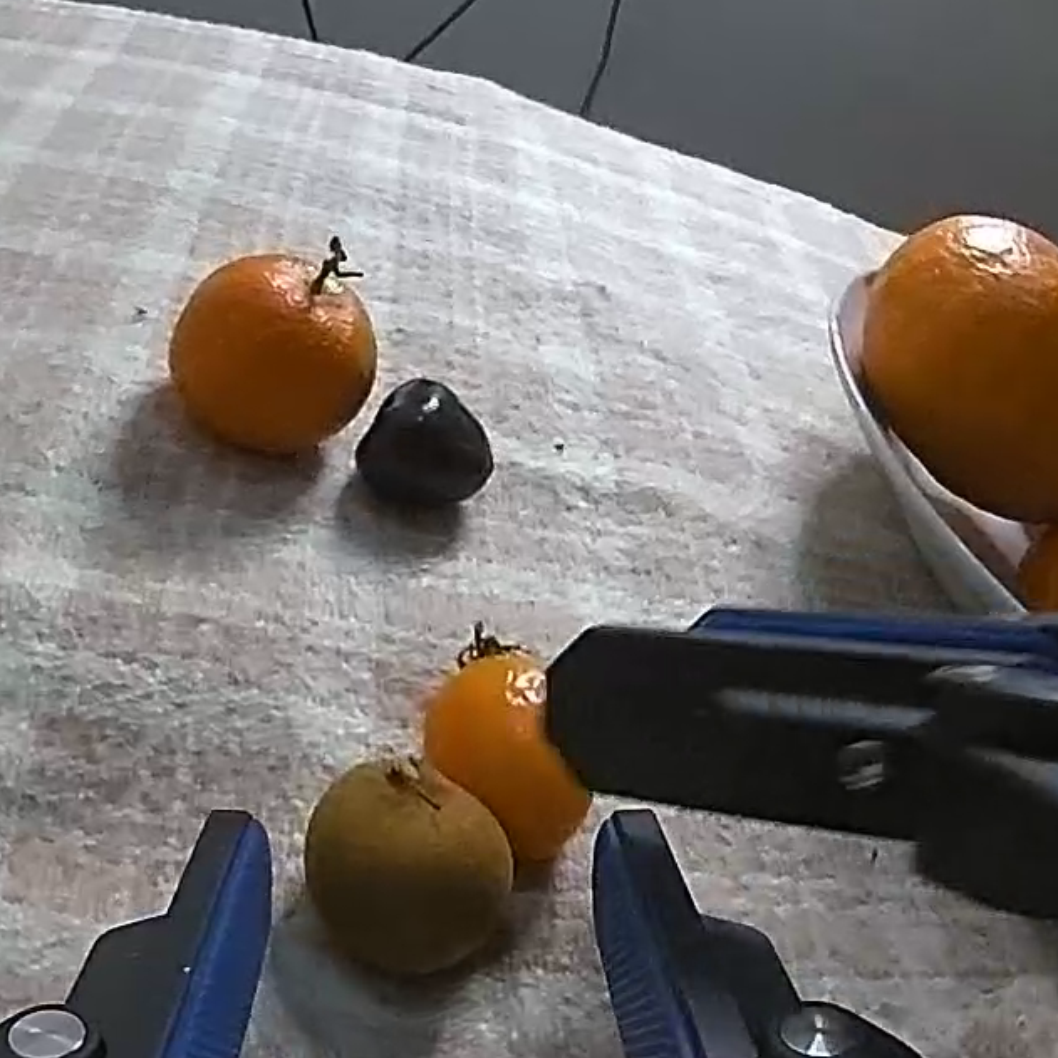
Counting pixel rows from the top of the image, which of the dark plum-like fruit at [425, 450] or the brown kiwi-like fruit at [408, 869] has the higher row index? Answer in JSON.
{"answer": "the brown kiwi-like fruit"}
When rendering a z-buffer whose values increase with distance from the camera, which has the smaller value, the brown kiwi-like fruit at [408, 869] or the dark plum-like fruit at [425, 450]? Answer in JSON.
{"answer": "the brown kiwi-like fruit"}
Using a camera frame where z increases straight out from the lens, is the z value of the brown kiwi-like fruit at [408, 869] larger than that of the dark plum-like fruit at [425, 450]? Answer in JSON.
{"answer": "no"}
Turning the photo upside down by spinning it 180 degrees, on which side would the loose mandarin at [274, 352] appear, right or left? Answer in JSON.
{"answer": "right"}
